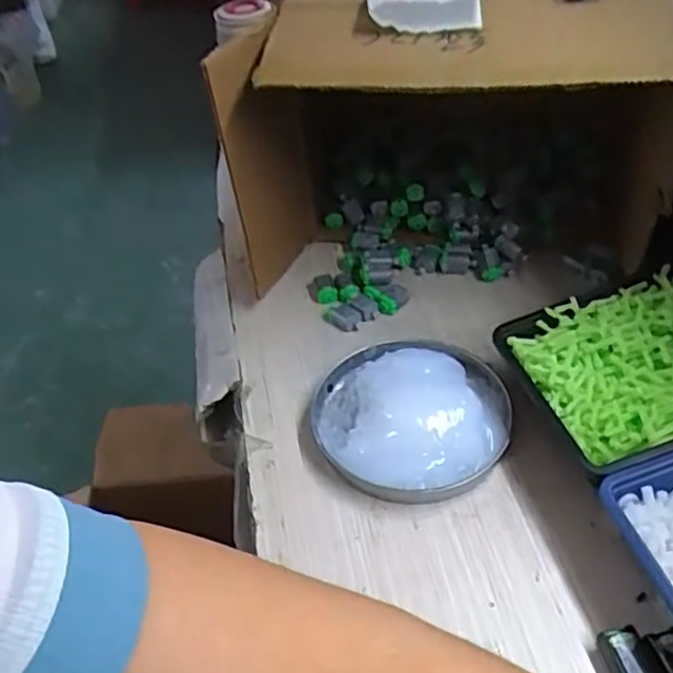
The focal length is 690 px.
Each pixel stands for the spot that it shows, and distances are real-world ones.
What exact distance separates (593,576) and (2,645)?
362 millimetres

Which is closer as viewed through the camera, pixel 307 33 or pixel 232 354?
pixel 307 33

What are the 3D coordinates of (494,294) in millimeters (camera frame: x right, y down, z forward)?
(146, -38, 632)

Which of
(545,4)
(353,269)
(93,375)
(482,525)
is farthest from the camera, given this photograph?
(93,375)

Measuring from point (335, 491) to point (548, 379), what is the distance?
0.169 m

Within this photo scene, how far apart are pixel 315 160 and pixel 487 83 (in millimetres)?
197

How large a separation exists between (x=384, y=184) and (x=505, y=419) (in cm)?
32.2

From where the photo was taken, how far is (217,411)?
573 millimetres

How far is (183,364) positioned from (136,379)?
213mm

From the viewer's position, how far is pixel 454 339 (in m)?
0.609

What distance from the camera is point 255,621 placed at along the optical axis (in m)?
0.217

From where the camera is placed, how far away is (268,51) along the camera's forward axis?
1.719 feet

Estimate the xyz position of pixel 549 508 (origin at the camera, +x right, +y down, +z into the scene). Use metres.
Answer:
(0.143, 0.116, 0.462)

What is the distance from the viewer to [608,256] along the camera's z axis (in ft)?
2.057

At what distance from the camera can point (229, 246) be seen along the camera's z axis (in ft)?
2.438

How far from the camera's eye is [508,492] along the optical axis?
1.552 feet

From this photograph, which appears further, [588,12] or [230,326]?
[230,326]

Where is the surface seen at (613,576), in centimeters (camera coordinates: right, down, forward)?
(17.2, 14.9, 42.7)

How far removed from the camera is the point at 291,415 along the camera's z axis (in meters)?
0.547

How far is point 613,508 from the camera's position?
41.0cm

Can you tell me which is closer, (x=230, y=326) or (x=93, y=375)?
(x=230, y=326)

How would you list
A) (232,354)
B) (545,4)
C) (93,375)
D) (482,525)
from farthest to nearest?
(93,375)
(232,354)
(545,4)
(482,525)
